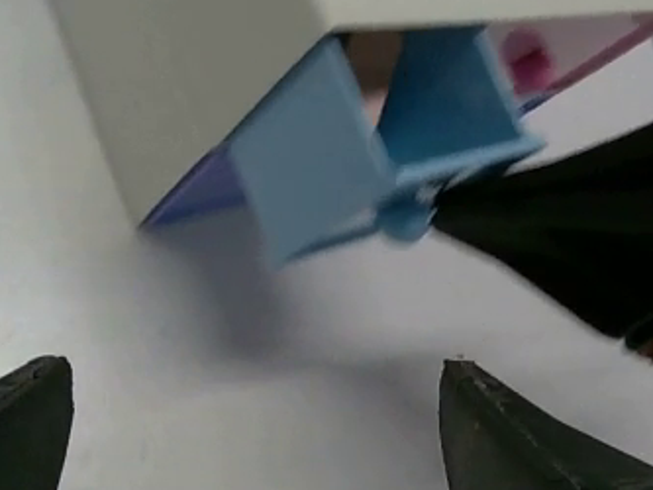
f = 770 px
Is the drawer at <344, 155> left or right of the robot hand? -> right
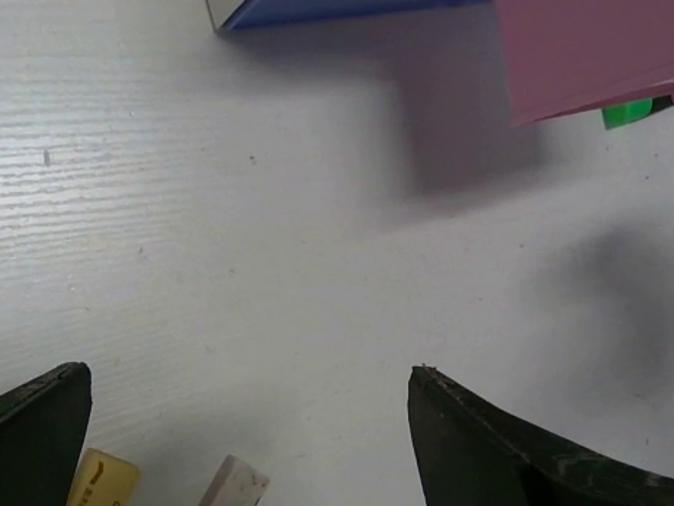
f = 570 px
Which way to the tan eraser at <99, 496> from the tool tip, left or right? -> left
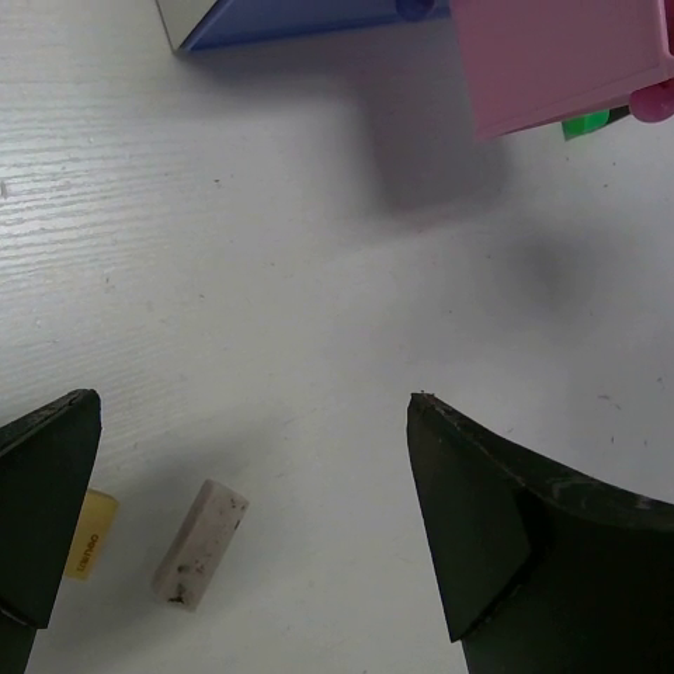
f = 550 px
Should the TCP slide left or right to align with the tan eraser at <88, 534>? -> left
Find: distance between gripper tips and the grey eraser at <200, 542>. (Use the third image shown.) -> 120 millimetres
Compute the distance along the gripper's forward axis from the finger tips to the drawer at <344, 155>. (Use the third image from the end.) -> 102 millimetres
